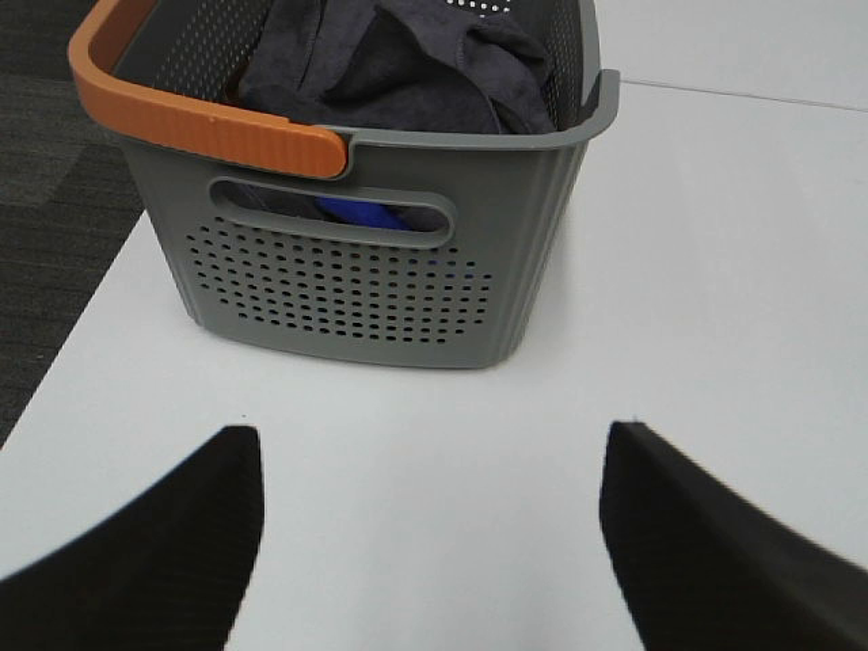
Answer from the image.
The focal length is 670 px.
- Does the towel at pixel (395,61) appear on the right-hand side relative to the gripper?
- no
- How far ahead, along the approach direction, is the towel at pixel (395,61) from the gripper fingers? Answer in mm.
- Something like 400 millimeters.
